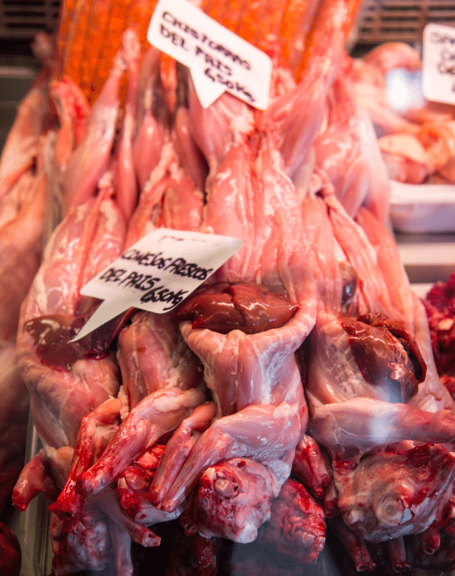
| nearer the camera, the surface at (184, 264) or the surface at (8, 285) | the surface at (184, 264) |
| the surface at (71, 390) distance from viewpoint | 359 mm |
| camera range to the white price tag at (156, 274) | 375 mm |
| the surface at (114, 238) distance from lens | 439 mm |
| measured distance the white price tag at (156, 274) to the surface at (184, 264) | 18 mm |
